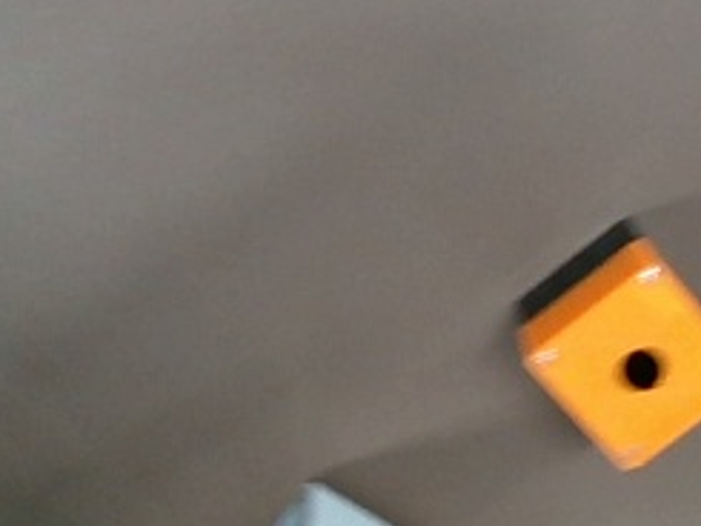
narrower than 4 centimeters, the orange box? True or false?

false

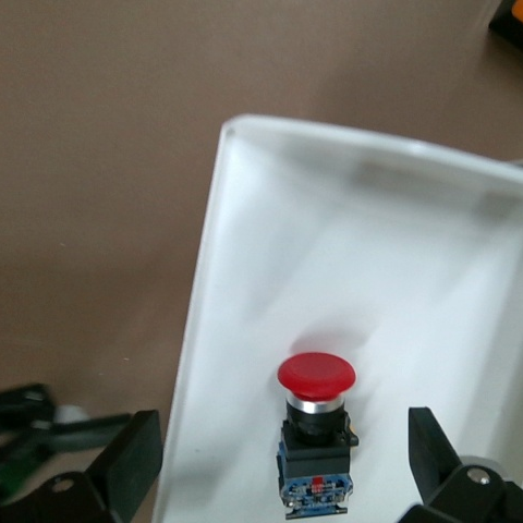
narrower than 8 centimeters, the red-capped button? True or false?

true

